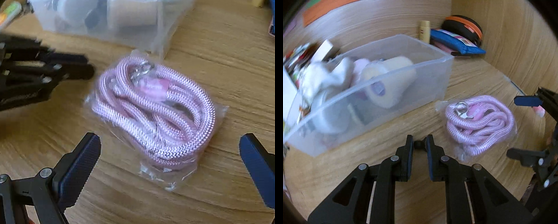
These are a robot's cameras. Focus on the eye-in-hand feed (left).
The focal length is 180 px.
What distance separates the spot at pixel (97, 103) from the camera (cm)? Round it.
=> 15
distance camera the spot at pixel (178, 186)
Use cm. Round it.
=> 13
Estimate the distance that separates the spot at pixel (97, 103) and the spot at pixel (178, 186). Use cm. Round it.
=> 10
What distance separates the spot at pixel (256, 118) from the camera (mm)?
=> 147
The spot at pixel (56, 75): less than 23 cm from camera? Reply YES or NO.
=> YES.
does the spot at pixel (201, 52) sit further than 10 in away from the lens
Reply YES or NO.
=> NO.
